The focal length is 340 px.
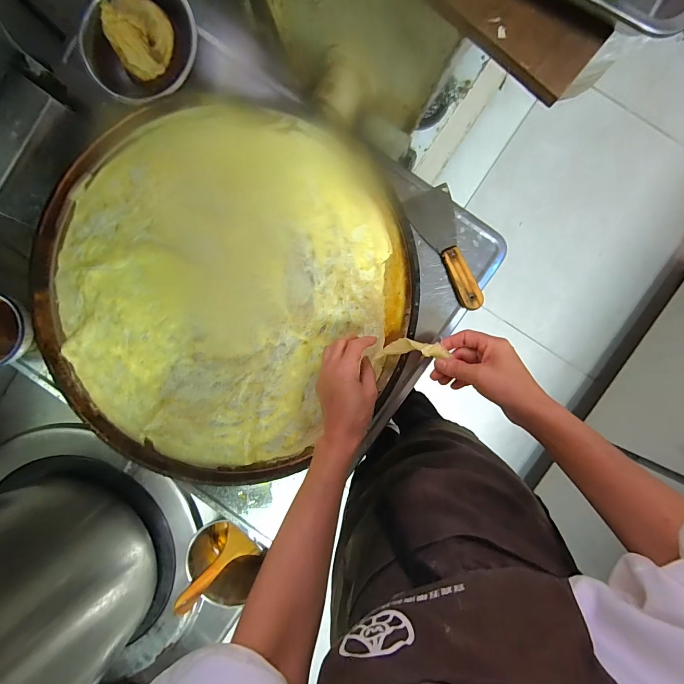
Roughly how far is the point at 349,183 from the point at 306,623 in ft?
1.667

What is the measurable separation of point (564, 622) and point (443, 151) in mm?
1210

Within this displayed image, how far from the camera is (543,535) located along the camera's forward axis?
40.7 cm

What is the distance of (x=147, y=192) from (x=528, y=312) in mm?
1246

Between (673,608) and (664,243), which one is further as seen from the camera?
(664,243)

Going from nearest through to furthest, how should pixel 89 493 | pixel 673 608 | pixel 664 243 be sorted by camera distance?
1. pixel 673 608
2. pixel 89 493
3. pixel 664 243

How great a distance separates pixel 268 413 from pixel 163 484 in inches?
15.33

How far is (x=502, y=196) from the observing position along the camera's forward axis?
47.77 inches

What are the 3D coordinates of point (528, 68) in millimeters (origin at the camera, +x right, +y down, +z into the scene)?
(196, -288, 360)

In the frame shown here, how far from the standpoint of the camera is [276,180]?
19.56 inches

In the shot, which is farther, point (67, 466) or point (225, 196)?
point (67, 466)

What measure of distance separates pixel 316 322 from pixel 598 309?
120.7 centimetres

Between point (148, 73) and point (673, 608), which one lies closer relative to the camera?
point (673, 608)

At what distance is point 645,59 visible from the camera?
1159mm

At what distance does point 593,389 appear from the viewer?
1173 millimetres

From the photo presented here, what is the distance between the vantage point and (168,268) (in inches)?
20.05

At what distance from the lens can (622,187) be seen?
3.866ft

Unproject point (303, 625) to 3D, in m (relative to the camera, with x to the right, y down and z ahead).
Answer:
(-0.032, 0.241, 0.289)

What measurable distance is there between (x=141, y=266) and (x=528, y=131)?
1.310 meters

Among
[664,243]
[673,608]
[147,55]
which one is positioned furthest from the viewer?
[664,243]

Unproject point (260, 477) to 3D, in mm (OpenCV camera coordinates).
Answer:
(-114, 190, 479)

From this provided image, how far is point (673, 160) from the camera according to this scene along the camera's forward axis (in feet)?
3.948

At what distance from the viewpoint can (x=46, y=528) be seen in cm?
60.2
